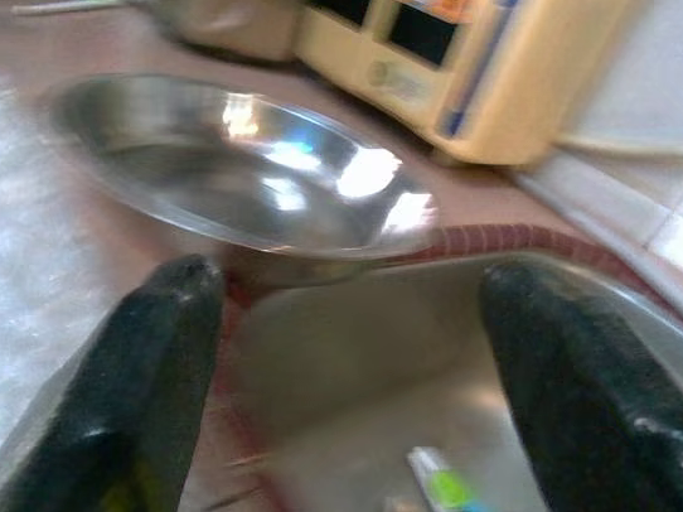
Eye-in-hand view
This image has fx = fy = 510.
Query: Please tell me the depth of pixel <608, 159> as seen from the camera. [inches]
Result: 17.1 inches
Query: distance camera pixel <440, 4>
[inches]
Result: 13.6 inches
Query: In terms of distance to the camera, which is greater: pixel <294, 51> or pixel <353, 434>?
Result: pixel <294, 51>
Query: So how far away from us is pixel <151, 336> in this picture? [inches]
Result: 2.6 inches
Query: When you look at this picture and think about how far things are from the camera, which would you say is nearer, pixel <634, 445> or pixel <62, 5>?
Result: pixel <634, 445>
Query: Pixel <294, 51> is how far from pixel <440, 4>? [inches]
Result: 6.4 inches
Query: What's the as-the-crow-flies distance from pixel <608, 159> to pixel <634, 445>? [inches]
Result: 17.1 inches
